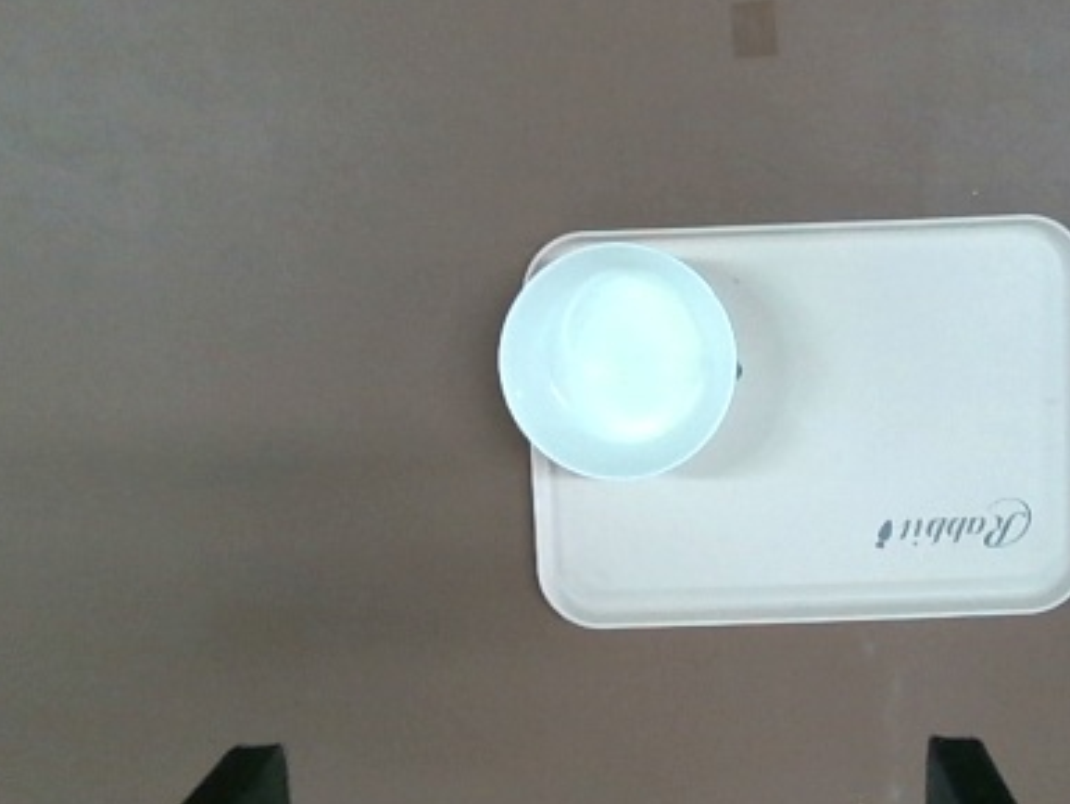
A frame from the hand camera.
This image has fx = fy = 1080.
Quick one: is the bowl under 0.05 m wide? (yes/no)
no
